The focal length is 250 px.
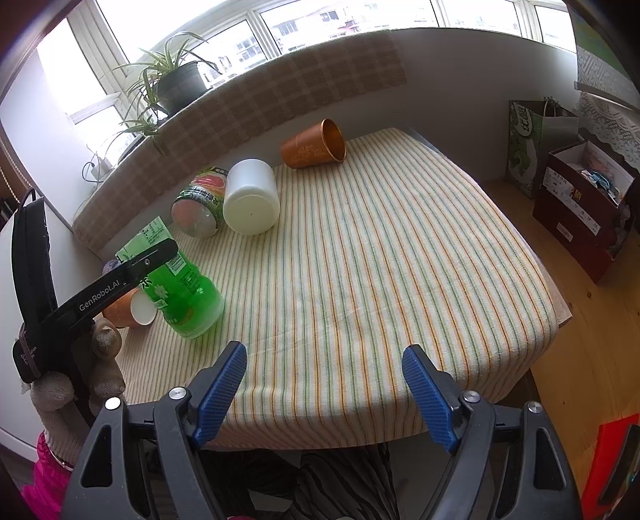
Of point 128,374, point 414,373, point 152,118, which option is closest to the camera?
point 414,373

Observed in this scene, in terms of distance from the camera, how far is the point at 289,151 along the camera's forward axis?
0.34 m

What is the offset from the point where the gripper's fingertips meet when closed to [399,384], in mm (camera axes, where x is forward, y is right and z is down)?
(22, 53, 36)

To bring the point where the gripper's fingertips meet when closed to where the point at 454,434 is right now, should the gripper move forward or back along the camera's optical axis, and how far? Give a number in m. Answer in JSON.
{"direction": "back", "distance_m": 0.075}

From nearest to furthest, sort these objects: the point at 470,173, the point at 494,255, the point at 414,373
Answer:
the point at 414,373 < the point at 494,255 < the point at 470,173

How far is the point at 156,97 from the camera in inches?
11.82

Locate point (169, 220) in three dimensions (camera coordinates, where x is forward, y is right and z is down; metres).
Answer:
(0.509, -0.370, -0.141)

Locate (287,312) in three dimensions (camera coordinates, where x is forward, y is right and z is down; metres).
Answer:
(0.220, -0.031, 0.031)

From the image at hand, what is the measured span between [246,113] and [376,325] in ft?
1.41

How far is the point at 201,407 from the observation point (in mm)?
63

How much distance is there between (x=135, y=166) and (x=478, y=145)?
805mm

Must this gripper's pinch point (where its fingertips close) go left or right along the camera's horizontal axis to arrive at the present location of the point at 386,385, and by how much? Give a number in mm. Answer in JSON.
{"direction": "right", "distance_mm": 44}

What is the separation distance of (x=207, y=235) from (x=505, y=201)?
67.9 cm

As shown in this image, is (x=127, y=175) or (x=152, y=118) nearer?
(x=152, y=118)

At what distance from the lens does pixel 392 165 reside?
30.1 centimetres

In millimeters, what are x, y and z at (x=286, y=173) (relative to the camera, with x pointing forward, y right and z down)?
(387, -59, -176)

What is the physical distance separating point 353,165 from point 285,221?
0.13m

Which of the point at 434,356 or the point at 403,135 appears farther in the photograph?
the point at 403,135

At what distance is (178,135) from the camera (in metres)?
0.37

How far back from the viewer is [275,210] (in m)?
0.28

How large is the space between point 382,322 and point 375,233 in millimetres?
96

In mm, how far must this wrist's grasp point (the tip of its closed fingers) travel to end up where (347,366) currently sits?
55

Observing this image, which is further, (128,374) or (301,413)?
(128,374)

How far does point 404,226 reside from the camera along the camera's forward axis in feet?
0.76

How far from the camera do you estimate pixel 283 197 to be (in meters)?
0.34

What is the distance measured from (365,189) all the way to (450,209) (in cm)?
10.9

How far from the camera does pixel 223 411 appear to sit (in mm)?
76
